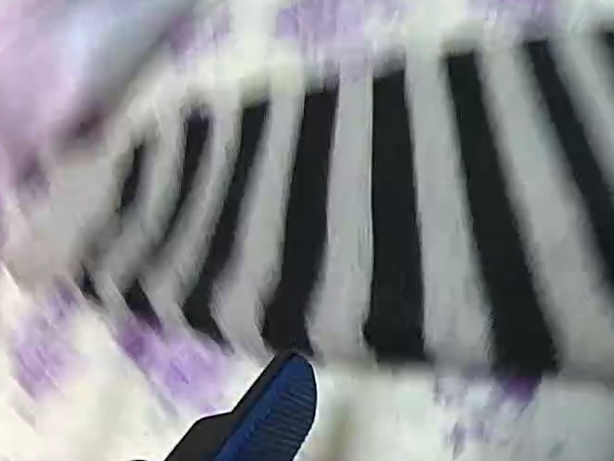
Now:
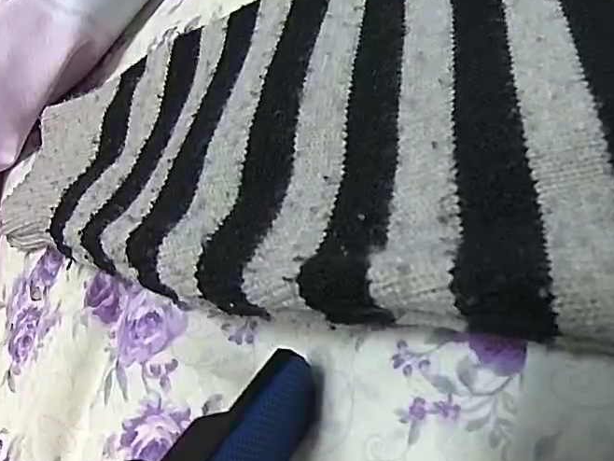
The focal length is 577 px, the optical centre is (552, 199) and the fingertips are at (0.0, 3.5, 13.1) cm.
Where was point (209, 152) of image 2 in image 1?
[246, 222]
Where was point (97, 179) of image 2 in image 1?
[123, 233]
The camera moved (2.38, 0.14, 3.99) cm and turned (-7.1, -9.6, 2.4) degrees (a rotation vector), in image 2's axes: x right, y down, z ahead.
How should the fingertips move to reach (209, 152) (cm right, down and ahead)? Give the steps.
Match in image 1: (246, 222)
Lens distortion: too large to triangulate
Depth ≈ 13.3 cm
Right of the camera ≈ -9.1 cm
Down from the camera ≈ -1.3 cm
Offset = (right, down, depth) − fingertips = (-9.1, -1.3, 13.3) − (0.0, 3.5, 13.1) = (-9.1, -4.8, 0.2) cm
Between the fingers? no
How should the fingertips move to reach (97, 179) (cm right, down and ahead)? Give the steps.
Match in image 1: (123, 233)
Lens distortion: too large to triangulate
Depth ≈ 14.0 cm
Right of the camera ≈ -14.3 cm
Down from the camera ≈ -0.6 cm
Offset = (right, down, depth) − fingertips = (-14.3, -0.6, 14.0) − (0.0, 3.5, 13.1) = (-14.3, -4.1, 0.9) cm
Between the fingers? no
